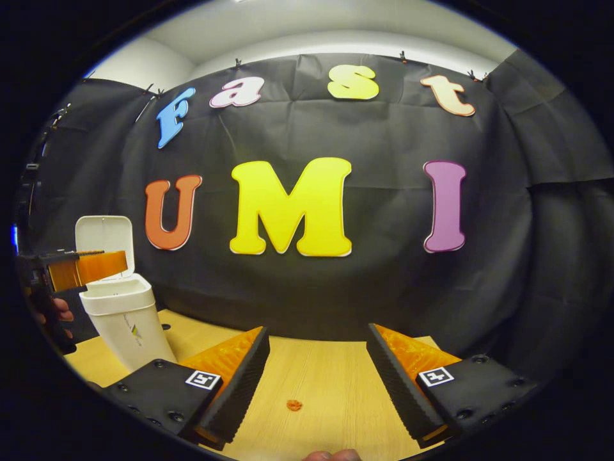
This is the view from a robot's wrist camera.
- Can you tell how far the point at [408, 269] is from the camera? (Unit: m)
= 0.506
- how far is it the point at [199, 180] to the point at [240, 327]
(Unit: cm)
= 59.2
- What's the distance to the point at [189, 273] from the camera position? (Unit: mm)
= 616
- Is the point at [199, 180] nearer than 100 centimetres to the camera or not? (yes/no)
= Yes.
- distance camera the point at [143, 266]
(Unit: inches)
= 24.8
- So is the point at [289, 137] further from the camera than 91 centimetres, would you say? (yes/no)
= No.
